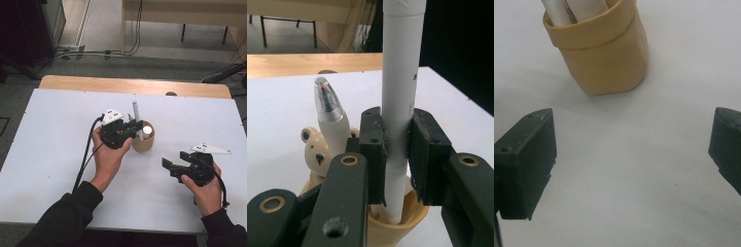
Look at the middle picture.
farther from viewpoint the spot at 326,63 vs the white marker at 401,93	the spot at 326,63
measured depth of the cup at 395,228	10.3 centimetres
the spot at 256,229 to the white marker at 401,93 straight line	6.7 centimetres
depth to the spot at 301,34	202.0 centimetres
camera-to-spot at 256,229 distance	5.0 centimetres
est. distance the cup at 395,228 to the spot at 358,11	177.2 centimetres
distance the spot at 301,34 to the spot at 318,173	216.6 centimetres
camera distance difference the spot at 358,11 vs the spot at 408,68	155.4 centimetres
